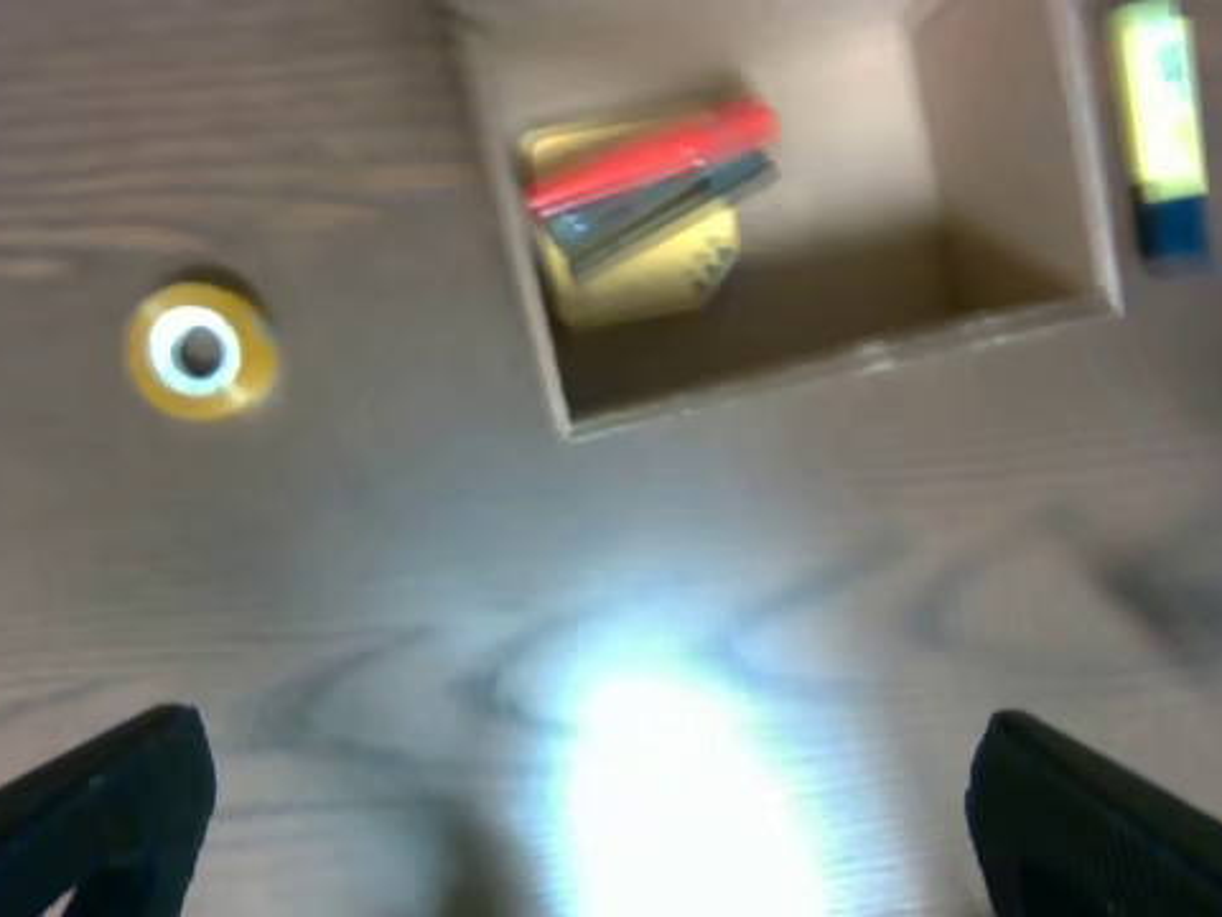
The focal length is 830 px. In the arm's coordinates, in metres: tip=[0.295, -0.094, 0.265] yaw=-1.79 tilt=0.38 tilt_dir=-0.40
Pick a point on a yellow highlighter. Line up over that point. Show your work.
Yellow highlighter: at (1146, 59)
Spot straight below the gripper: (538, 481)
Offset right in the image: about 0.257 m
Offset up in the image: about 0.182 m
Image right, in the arm's axes = (cos(yaw), sin(yaw)) = (cos(-1.79), sin(-1.79)) = (-0.217, -0.976)
Image up, in the arm's axes = (-sin(yaw), cos(yaw)) = (0.976, -0.217)
Move = offset right * image right + offset up * image up = 0.257 * (-0.217, -0.976) + 0.182 * (0.976, -0.217) = (0.122, -0.290) m
Goal = tip + move = (0.295, -0.094) + (0.122, -0.290) = (0.417, -0.384) m
Distance to move = sqrt(0.122^2 + (-0.290)^2) = 0.315 m
Already lined up (within 0.02 m)? 0.315 >= 0.02, so no
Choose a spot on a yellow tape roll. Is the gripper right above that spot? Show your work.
Yellow tape roll: at (202, 347)
Spot straight below the gripper: (538, 481)
Offset right in the image: about -0.145 m
Offset up in the image: about 0.059 m
Image right, in the arm's axes = (cos(yaw), sin(yaw)) = (cos(-1.79), sin(-1.79)) = (-0.217, -0.976)
Image up, in the arm's axes = (-sin(yaw), cos(yaw)) = (0.976, -0.217)
Move = offset right * image right + offset up * image up = -0.145 * (-0.217, -0.976) + 0.059 * (0.976, -0.217) = (0.089, 0.129) m
Goal = tip + move = (0.295, -0.094) + (0.089, 0.129) = (0.384, 0.035) m
Distance to move = sqrt(0.089^2 + 0.129^2) = 0.157 m
Lined up (within 0.02 m)? 0.157 >= 0.02, so no
